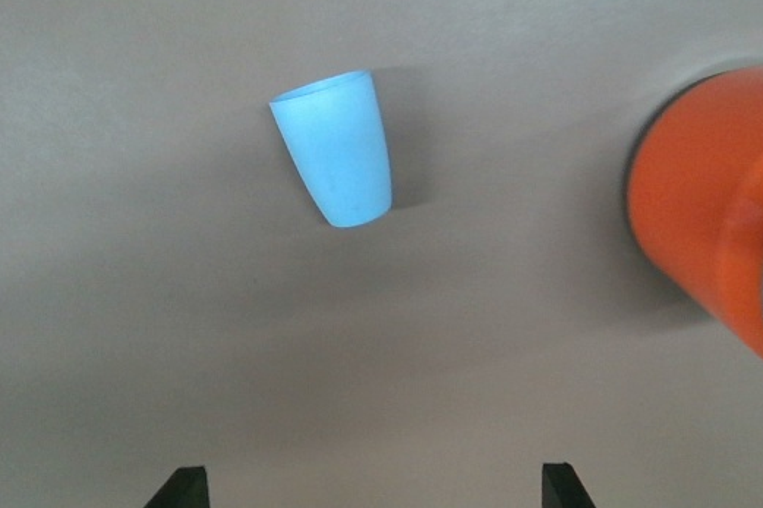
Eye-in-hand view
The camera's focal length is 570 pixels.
[INFO] left-right and up-down from the tool axis to the cup seen at x=330, y=125: Left 2 inches / up 5 inches
[INFO] TCP advance needed to reach the cup seen at x=330, y=125: 10 inches
